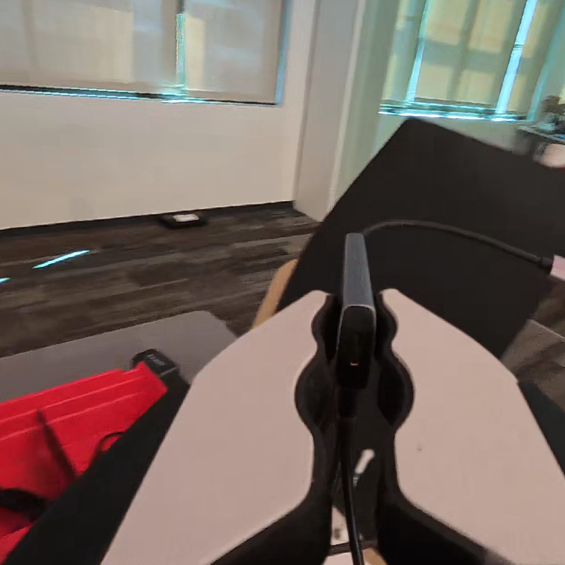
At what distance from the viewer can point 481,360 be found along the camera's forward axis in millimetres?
95

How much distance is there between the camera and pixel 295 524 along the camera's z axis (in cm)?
6.8

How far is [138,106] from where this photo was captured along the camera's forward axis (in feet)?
10.421

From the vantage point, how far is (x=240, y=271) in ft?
9.840
